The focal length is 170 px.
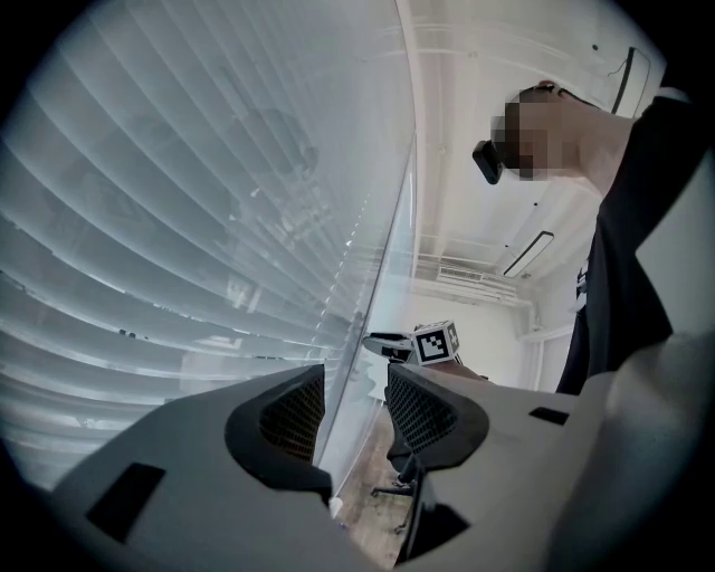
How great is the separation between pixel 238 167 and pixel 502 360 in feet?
15.337

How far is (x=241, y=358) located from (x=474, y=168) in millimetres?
2643

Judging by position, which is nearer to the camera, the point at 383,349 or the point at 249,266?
the point at 249,266

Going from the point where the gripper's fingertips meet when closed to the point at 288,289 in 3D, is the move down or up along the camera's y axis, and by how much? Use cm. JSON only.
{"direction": "up", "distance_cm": 4.7}

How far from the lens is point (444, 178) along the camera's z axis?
75.80 inches

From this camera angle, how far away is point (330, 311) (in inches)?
11.46

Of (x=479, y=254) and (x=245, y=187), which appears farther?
(x=479, y=254)

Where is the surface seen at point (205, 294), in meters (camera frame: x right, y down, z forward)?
(-0.115, 0.008, 0.104)

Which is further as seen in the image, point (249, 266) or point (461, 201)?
point (461, 201)

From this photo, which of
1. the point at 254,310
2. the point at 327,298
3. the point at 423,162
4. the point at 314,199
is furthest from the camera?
the point at 423,162

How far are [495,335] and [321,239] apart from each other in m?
4.475

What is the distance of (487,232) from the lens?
2419 millimetres

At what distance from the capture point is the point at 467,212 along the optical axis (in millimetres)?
2252

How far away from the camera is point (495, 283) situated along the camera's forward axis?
9.602 ft

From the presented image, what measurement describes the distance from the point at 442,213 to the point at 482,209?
0.621 m

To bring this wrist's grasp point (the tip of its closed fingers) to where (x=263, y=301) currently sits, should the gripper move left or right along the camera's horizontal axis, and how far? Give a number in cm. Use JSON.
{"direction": "left", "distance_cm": 10.2}

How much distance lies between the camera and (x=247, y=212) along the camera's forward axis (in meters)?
0.124

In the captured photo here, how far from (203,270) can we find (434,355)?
1.128 feet

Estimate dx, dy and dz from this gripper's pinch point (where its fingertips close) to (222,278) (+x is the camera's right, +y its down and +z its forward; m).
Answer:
(-0.116, -0.058, 0.007)

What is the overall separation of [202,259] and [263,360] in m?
0.126

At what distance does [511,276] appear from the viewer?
2262 mm

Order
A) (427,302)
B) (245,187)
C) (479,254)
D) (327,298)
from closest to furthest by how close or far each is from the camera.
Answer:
(245,187)
(327,298)
(479,254)
(427,302)

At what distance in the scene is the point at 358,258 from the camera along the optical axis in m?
0.360

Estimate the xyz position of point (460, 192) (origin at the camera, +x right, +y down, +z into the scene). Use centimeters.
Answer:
(148.7, -130.4, 200.2)

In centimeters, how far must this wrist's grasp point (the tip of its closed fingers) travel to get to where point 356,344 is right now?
30.9

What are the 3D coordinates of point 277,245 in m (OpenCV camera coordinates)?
(-0.081, -0.041, 0.164)

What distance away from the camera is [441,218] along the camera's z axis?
2572mm
